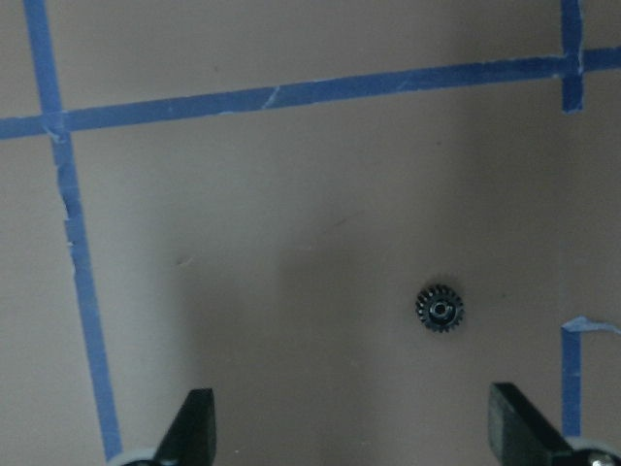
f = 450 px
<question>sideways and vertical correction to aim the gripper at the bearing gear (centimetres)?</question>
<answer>right 4.9 centimetres, then up 1.7 centimetres</answer>
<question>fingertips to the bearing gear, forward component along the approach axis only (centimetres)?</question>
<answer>6.3 centimetres</answer>
